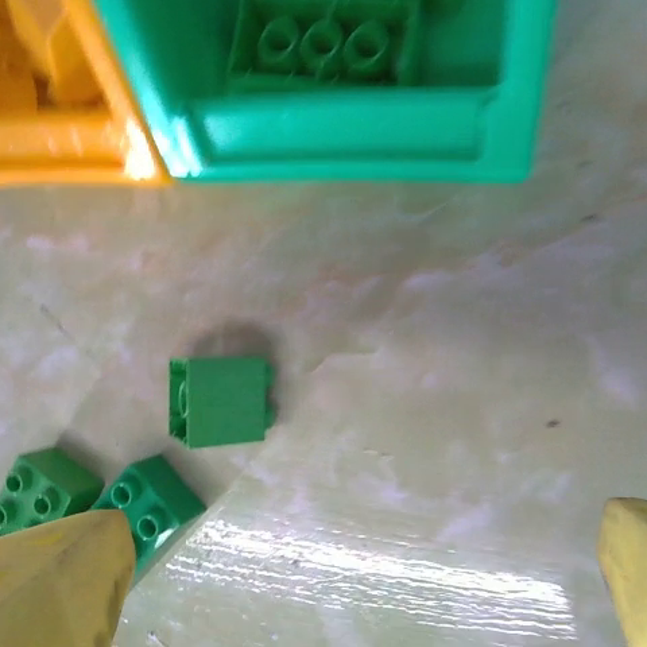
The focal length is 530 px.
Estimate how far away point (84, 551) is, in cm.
7.9
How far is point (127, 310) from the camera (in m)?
0.226
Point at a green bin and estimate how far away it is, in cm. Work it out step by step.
Pixel: (351, 128)
Edges: (134, 90), (543, 90)
Apparent span = 543 − 134 = 409 px
Real span ≈ 11.9 cm
Depth = focal length × real span ÷ apparent span = 530 × 11.9 ÷ 409 = 15.4 cm
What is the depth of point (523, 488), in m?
0.183
